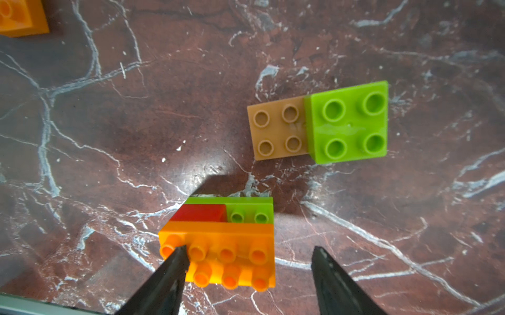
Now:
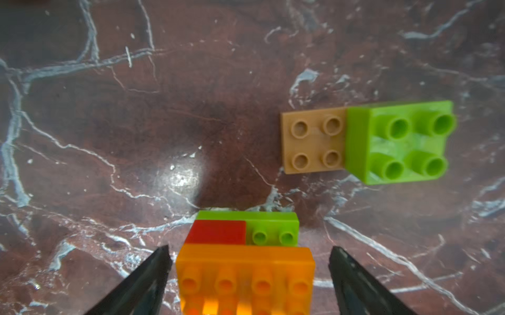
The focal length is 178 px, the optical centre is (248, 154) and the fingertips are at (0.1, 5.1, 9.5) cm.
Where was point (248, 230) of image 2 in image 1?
[228, 212]
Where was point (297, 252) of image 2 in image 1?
[258, 226]
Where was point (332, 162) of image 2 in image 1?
[295, 148]
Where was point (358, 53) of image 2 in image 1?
[314, 46]
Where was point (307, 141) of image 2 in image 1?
[270, 129]
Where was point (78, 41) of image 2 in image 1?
[86, 62]
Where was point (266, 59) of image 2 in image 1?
[232, 60]
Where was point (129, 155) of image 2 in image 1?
[129, 151]
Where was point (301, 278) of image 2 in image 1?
[258, 247]
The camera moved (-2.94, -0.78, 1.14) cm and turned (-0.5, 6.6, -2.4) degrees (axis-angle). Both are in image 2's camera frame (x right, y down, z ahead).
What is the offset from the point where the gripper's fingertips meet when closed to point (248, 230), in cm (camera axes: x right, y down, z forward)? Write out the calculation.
Match in image 1: (228, 212)
Lens distortion: small
Corrected for the turn = (228, 212) rotated by (0.5, -6.6, 2.4) degrees = (205, 210)
Shift in x = 205 − 248 = -43 px
Pixels from centre = 205 − 248 = -43 px
Depth = (focal length × move right − pixels from centre × move ahead) / shift = (178 × (-2.94) − (-43) × 1.14) / (-43) = (-523.32 − (-49.02)) / (-43) = -474.3 / (-43) = 11.0 cm
Right of the camera ≈ 0.0 cm
Down from the camera ≈ 4.4 cm
From the fingertips = (right, down, depth) − fingertips = (0.0, 4.4, 11.0) − (0.1, 5.1, 9.5) = (-0.1, -0.7, 1.5) cm
Between the fingers? no
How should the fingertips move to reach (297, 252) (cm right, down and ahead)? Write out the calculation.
Match in image 1: (258, 226)
Lens distortion: small
Corrected for the turn = (258, 226) rotated by (0.5, -6.6, 2.4) degrees = (234, 224)
Shift in x = 234 − 297 = -63 px
Pixels from centre = 234 − 248 = -14 px
Depth = (focal length × move right − pixels from centre × move ahead) / shift = (178 × (-2.94) − (-14) × 1.14) / (-63) = (-523.32 − (-15.96)) / (-63) = -507.36 / (-63) = 8.1 cm
Right of the camera ≈ 2.3 cm
Down from the camera ≈ 4.1 cm
From the fingertips = (right, down, depth) − fingertips = (2.3, 4.1, 8.1) − (0.1, 5.1, 9.5) = (2.2, -1.0, -1.4) cm
Between the fingers? maybe
